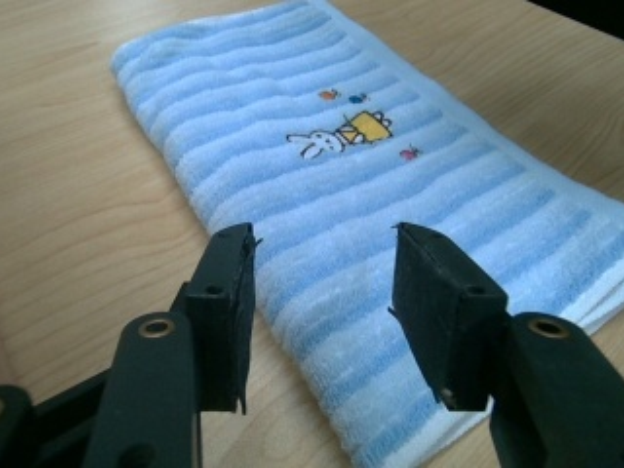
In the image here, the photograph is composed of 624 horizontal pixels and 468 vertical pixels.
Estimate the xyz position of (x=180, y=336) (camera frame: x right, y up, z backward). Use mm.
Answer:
(-20, -16, -64)

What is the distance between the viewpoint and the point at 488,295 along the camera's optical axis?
0.235ft

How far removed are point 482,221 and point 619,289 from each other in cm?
5.6

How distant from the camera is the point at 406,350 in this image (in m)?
0.149

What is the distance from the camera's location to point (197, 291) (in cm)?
7.0

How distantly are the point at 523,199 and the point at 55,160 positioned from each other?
228mm

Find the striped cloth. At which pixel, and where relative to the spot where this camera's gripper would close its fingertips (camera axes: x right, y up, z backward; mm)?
(375,195), offset (27, 25, -79)

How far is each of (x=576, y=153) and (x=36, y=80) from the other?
0.320m

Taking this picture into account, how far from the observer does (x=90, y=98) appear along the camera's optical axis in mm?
243

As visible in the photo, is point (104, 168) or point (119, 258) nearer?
point (119, 258)

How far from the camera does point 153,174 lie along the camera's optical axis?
20.9 centimetres

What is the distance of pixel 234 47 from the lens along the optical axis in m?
0.256

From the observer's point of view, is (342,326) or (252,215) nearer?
(342,326)

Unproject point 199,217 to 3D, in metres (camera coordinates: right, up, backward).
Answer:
(-0.050, 0.007, -0.184)

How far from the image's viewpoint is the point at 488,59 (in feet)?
0.973

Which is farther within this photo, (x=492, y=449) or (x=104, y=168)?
(x=104, y=168)

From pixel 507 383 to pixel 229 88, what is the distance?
203 millimetres

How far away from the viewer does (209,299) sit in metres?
0.069
